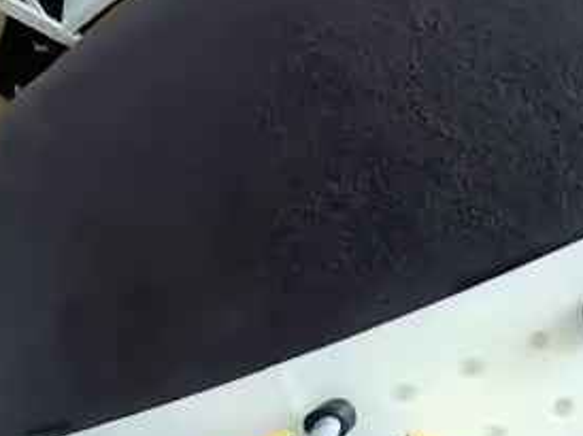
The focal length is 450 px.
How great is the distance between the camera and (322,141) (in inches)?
5.61

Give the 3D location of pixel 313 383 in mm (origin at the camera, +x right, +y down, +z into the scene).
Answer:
(6, 48, 124)

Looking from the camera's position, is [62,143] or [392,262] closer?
[392,262]

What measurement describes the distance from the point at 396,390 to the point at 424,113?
0.270ft

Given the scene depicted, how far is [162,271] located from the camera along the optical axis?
0.159 m

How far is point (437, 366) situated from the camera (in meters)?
0.111

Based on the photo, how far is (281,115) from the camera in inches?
5.90

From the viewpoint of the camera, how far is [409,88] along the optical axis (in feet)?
0.441

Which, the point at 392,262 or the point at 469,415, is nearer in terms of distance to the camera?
the point at 469,415

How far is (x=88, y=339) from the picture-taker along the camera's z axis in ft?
0.558

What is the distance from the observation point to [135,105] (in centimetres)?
18.0

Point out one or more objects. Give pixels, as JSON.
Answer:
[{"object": "black ring peg", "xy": [345, 409]}]

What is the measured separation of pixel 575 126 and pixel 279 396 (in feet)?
0.396

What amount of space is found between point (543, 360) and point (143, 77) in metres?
0.182

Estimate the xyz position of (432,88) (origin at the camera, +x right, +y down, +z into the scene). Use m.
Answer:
(0.042, -0.041, 0.131)

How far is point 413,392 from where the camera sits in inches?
4.42

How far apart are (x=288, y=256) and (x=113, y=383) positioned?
9.1 cm
